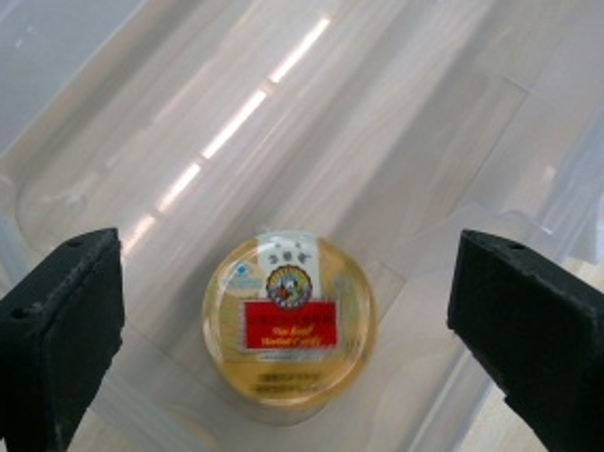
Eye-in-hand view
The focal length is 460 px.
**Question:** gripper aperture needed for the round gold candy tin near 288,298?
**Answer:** 0.07 metres

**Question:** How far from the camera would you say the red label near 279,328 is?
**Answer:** 0.18 metres

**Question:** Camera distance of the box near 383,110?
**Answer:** 0.23 metres

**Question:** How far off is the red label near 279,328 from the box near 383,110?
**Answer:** 0.13 metres

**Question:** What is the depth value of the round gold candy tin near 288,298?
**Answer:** 0.18 metres

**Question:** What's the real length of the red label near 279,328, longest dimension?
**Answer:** 0.04 metres

